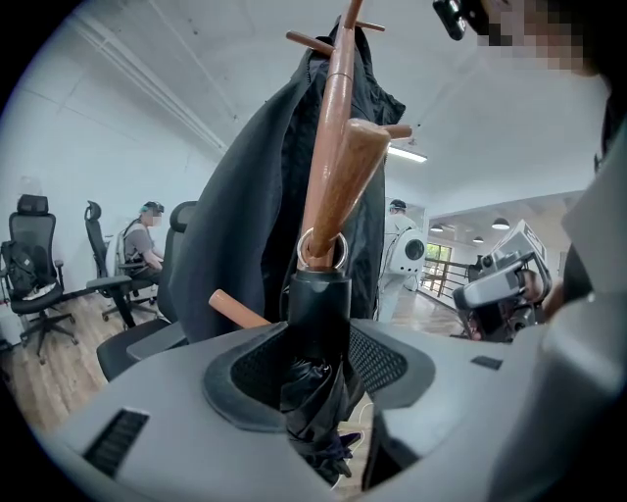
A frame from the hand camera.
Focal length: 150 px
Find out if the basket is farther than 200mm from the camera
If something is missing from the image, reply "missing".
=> missing
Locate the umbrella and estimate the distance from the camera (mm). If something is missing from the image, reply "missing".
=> (318, 323), 94mm
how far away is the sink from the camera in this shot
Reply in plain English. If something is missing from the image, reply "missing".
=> missing
